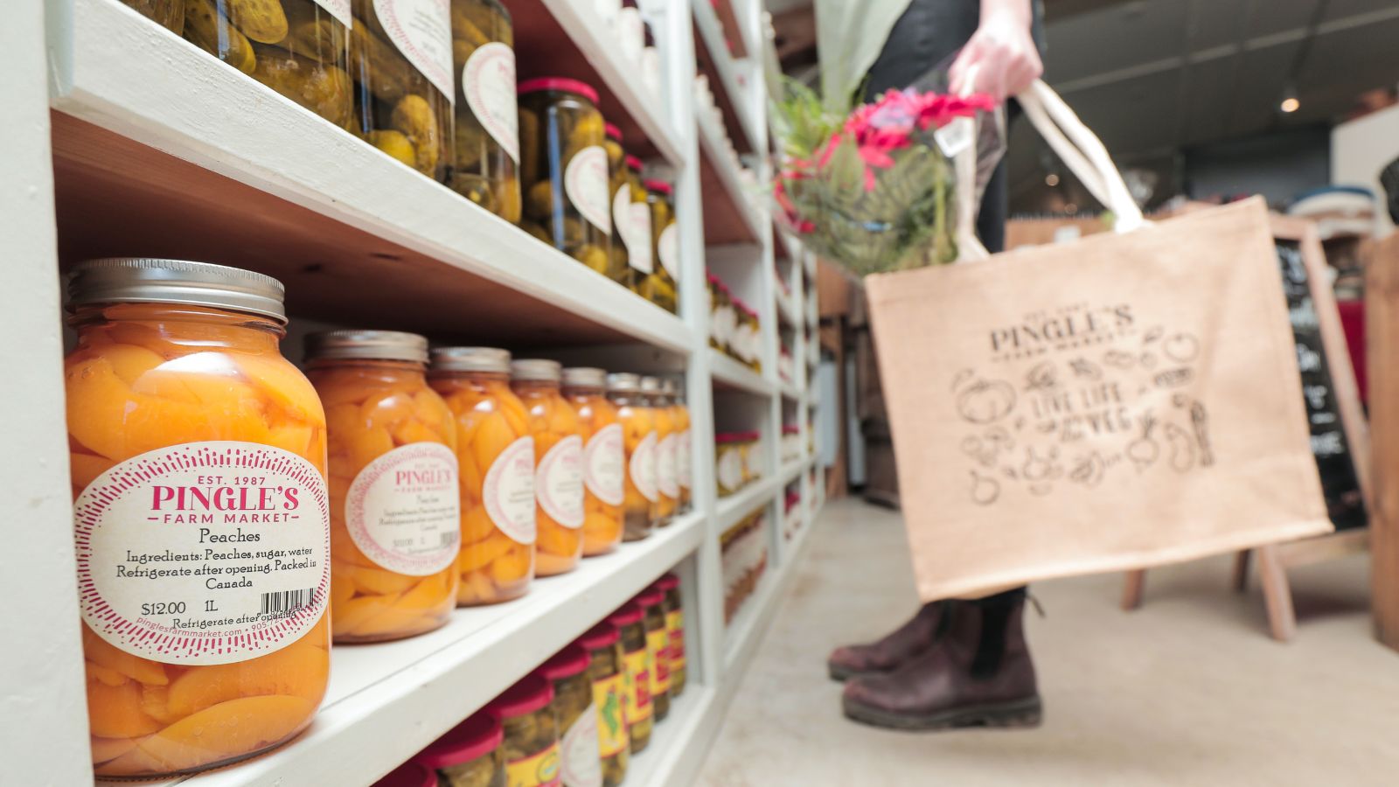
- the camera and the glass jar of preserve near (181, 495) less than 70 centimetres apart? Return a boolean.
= true
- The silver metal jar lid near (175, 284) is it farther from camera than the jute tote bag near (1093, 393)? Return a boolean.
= false
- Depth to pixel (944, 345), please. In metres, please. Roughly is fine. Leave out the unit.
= 0.73
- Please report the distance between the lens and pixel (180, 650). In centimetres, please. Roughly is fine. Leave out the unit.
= 31
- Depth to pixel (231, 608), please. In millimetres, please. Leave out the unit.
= 315
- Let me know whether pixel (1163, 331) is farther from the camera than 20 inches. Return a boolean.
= true
